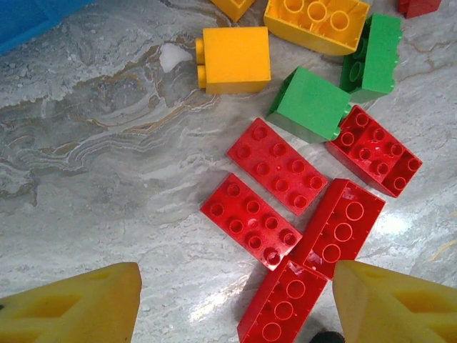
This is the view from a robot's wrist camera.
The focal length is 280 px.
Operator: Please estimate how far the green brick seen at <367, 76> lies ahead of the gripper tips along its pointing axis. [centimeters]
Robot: The approach depth from the fingertips to the green brick seen at <367, 76> is about 11.3 cm.
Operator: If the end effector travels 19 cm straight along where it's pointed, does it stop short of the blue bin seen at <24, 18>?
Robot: no
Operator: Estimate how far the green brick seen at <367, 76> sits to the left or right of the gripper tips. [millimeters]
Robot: Lining my fingers up with the green brick seen at <367, 76> takes a sideways move of 81 mm right.
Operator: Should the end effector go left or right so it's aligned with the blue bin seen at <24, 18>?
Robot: To center on the blue bin seen at <24, 18>, the arm must translate left.
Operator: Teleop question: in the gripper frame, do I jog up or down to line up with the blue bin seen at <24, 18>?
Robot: To aim directly at the blue bin seen at <24, 18>, the end effector must shift, in its own frame, up.
